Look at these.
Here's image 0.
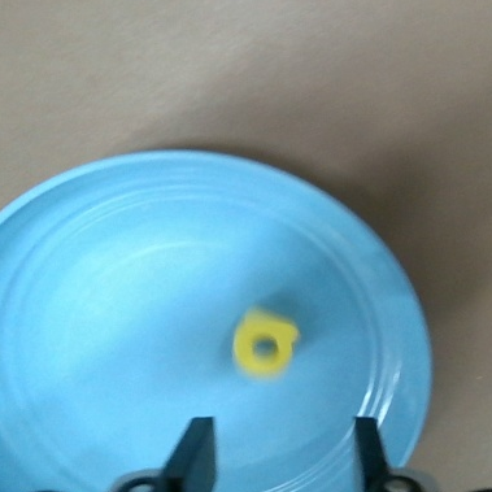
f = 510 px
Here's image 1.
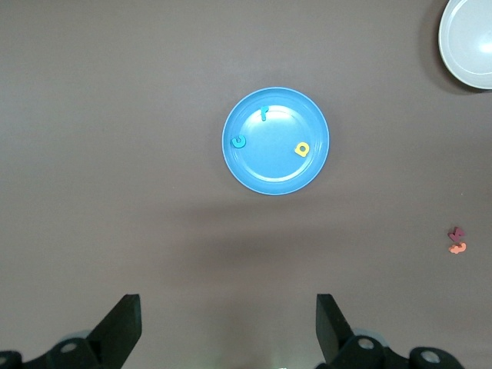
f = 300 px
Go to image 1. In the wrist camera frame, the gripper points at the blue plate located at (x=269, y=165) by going up.
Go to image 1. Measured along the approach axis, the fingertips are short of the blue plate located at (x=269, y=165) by 419 mm.
